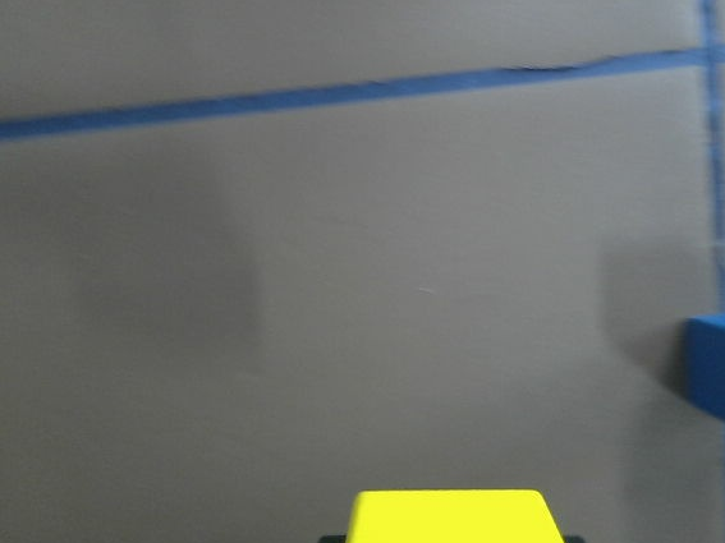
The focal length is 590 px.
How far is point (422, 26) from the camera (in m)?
0.289
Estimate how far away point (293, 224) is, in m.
0.285
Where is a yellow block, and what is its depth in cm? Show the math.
Pixel: (509, 519)
Edges: (350, 520), (553, 520)
Span in the image = 553 - 350 = 203 px
True span ≈ 4.4 cm
Depth = focal length × true span / span in the image = 590 × 4.4 / 203 = 12.8 cm
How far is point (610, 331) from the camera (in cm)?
30.9
